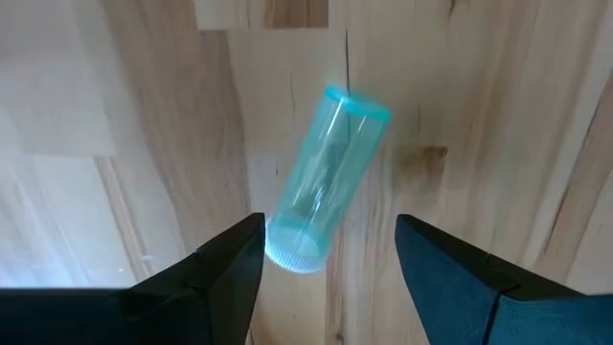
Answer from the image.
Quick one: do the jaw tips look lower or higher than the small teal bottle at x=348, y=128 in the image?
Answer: lower
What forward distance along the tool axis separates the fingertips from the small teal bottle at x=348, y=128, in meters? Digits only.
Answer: 0.008
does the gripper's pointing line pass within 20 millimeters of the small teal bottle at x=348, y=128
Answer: no
